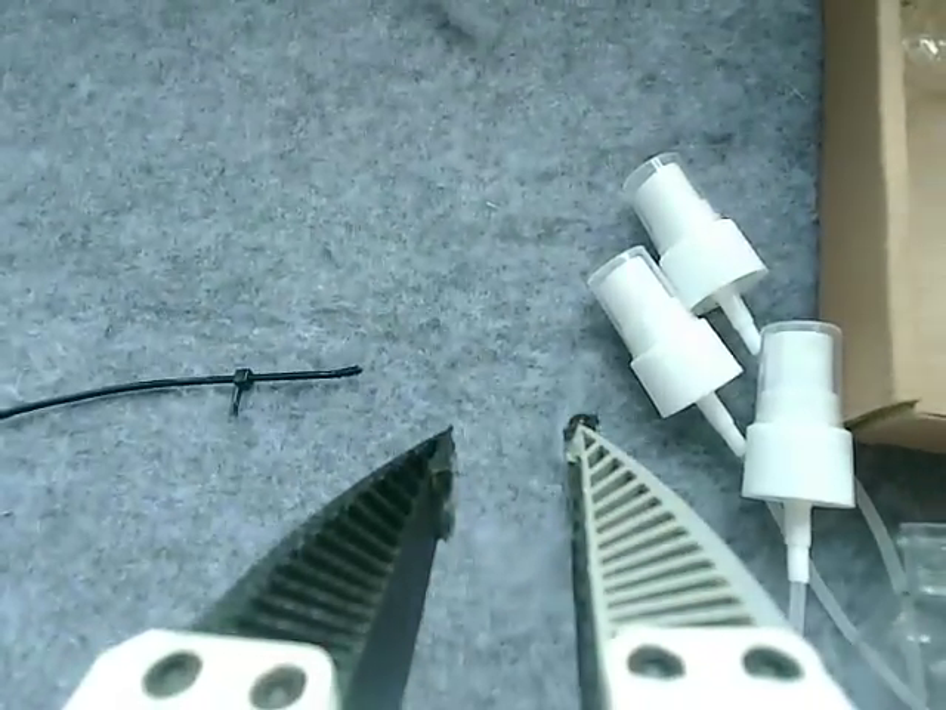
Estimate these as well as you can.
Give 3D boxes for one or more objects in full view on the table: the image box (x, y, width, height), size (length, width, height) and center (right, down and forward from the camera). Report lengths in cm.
white spray pump: [622, 154, 145, 200]; [5.6, 2.0, 2.0]; [5.9, -2.5, 17.8] cm

